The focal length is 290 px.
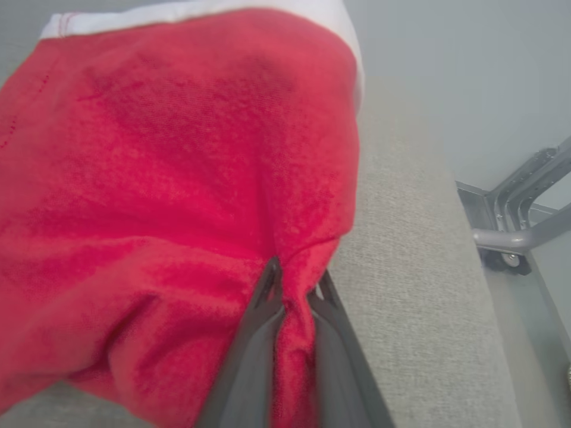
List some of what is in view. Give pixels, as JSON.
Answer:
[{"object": "garment", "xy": [148, 178]}]

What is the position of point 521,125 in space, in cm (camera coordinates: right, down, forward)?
(46.6, -17.5, 57.3)

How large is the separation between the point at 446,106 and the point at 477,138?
4.38 inches

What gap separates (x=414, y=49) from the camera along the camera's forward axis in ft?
1.675

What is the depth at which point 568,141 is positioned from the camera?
0.574 m

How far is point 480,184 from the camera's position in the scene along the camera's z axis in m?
0.705

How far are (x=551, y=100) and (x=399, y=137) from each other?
477mm

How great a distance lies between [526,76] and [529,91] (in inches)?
1.29

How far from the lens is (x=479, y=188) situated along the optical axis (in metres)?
0.714

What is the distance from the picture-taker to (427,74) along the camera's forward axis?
1.761 ft

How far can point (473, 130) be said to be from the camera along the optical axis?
60.1 centimetres

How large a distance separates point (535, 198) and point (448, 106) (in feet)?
1.116

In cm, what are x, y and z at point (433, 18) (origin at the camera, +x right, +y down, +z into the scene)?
(23.2, -30.8, 47.3)

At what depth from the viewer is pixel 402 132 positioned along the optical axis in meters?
0.280

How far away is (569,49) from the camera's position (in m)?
0.462
